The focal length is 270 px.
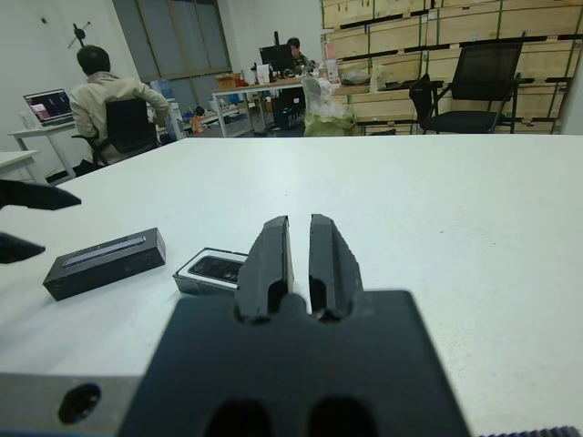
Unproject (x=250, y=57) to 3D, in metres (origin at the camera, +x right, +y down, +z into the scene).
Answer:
(-0.828, -2.852, 4.371)

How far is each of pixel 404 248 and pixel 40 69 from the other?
3.98m

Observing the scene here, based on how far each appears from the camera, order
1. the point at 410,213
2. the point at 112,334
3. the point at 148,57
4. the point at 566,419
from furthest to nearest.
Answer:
the point at 148,57 > the point at 410,213 > the point at 112,334 > the point at 566,419

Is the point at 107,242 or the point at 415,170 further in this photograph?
the point at 415,170

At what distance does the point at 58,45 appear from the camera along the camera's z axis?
271.5 centimetres

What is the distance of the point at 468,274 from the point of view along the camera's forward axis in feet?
0.79

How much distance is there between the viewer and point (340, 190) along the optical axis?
422mm

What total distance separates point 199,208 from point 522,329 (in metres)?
0.41

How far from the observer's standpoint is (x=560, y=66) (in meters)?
1.85

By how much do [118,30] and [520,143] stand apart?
4.38 meters

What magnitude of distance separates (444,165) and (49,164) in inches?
147.76

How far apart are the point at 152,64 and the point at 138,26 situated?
438 mm

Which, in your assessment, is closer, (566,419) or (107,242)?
(566,419)

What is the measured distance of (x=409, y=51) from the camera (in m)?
2.33

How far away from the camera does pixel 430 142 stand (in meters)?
0.56

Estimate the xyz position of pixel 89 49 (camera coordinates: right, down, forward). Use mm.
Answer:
(-1325, -1154, 1648)

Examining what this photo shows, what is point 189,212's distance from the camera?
419mm

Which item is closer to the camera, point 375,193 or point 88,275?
point 88,275

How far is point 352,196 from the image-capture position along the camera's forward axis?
1.315 feet

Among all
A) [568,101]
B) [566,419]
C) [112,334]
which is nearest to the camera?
[566,419]

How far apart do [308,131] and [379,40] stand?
101.8 centimetres

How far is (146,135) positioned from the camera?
208.7 cm

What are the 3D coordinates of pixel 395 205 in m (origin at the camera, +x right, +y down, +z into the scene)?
(0.127, -0.038, 0.362)
